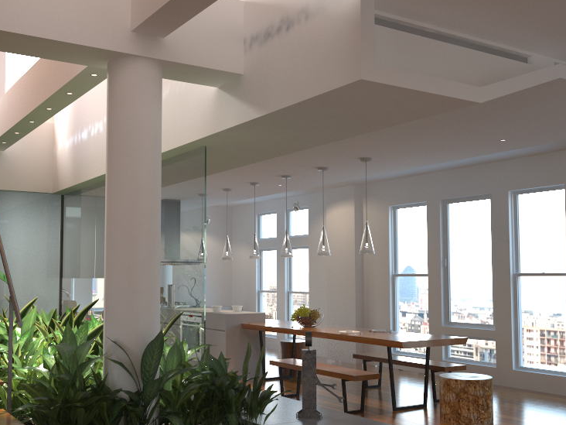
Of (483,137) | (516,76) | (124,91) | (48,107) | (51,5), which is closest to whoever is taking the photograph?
(51,5)

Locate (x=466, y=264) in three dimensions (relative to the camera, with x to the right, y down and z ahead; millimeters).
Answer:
(2364, 671, 8958)

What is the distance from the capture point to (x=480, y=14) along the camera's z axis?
149 inches

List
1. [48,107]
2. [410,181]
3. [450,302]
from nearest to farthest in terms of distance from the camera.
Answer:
1. [48,107]
2. [450,302]
3. [410,181]

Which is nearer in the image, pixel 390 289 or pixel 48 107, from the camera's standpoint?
pixel 48 107

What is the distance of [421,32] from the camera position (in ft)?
12.9

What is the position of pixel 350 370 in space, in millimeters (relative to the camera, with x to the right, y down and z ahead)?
(661, 1546, 6719)

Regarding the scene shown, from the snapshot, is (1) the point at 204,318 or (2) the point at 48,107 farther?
(2) the point at 48,107

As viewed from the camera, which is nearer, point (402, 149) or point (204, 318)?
point (204, 318)

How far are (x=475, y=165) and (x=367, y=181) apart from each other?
6.06ft

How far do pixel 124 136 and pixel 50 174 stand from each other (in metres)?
4.32

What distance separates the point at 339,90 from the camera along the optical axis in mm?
3619

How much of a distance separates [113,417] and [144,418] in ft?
0.87

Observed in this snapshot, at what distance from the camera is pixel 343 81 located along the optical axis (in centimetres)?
353

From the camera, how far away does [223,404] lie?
165 inches

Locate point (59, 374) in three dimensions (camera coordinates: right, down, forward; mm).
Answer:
(-1258, 908, 3776)

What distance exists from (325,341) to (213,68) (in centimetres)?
759

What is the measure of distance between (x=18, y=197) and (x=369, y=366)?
543 cm

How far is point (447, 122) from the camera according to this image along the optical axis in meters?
5.57

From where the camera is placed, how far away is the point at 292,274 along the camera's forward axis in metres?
12.2

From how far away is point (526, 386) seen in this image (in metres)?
8.04

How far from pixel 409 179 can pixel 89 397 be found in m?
6.87

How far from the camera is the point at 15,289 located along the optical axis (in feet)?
25.0
